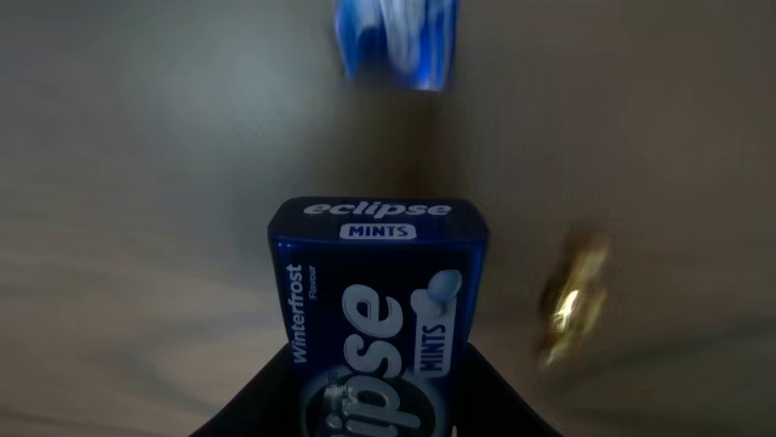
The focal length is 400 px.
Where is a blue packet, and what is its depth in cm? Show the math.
Pixel: (394, 32)
Opposite edges: (340, 45), (454, 45)
Size in the image = 454 - 340 = 114 px
Actual size ≈ 3.9 cm
Distance from the camera = focal length * actual size / size in the image = 400 * 3.9 / 114 = 13.7 cm
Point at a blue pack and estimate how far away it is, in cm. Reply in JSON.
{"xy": [378, 259], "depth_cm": 6.5}
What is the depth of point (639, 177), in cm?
15.5
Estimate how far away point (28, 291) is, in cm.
15.7
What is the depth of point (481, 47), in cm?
13.9
